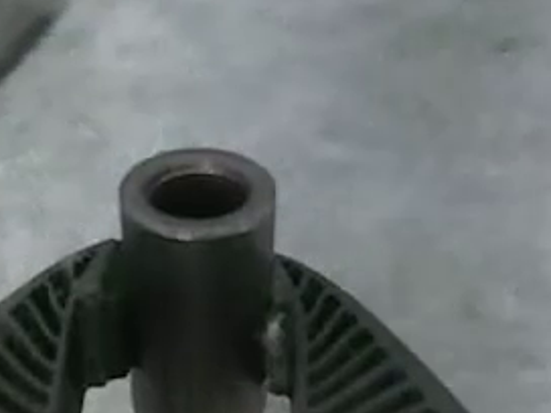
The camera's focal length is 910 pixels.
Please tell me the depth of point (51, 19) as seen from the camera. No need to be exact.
26 centimetres
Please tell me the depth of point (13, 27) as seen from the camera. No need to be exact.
24 centimetres
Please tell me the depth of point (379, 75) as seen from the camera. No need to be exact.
26 centimetres
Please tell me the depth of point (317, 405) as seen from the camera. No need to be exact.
10 centimetres
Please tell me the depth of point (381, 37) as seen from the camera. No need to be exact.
26 centimetres
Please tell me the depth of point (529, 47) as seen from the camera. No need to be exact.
27 centimetres
